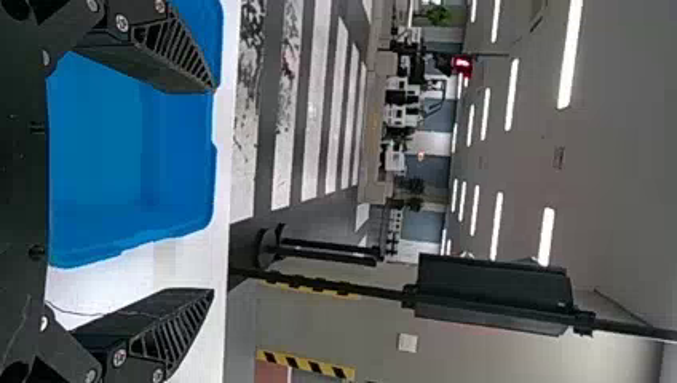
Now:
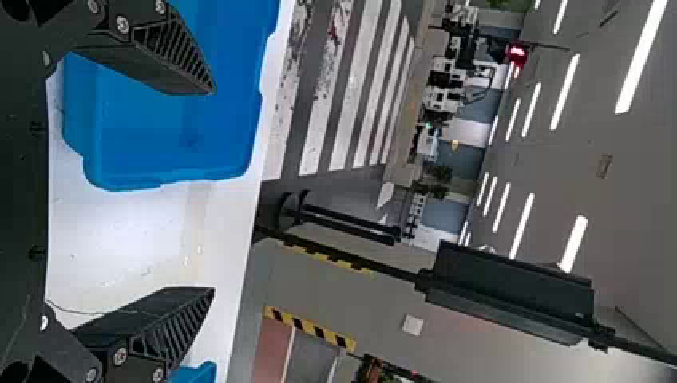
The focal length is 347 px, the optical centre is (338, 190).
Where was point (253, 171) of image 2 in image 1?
[218, 218]
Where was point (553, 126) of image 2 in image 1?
[507, 127]
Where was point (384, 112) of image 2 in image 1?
[347, 136]
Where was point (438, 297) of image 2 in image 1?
[426, 311]
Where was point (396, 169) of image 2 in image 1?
[369, 189]
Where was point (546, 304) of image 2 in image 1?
[529, 299]
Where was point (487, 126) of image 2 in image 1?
[448, 135]
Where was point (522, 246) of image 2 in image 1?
[501, 245]
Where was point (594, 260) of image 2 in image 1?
[568, 249]
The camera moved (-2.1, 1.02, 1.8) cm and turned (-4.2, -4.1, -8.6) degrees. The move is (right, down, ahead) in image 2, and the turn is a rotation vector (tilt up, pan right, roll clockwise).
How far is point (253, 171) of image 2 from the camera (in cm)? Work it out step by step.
Match in image 1: (218, 218)
Lens distortion: small
With the camera's turn undone = (218, 218) rotated by (4.2, 4.1, 8.6) degrees = (244, 176)
Shift in x = 244 − 253 = -9 px, too small to triangulate
Depth by eye ≈ 67.1 cm
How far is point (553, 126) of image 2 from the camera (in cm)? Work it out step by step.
Match in image 1: (507, 127)
Lens distortion: small
With the camera's turn undone = (507, 127) rotated by (4.2, 4.1, 8.6) degrees = (551, 127)
Shift in x = 551 − 553 = -2 px, too small to triangulate
Depth by eye ≈ 590.6 cm
